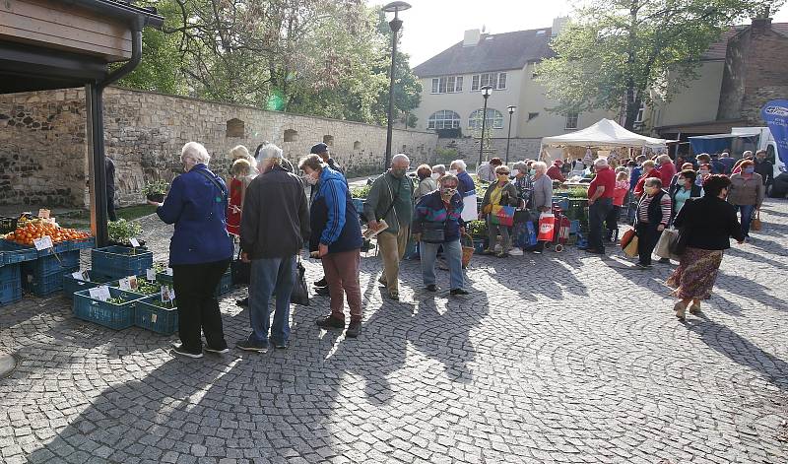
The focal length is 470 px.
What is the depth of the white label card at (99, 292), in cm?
478.1
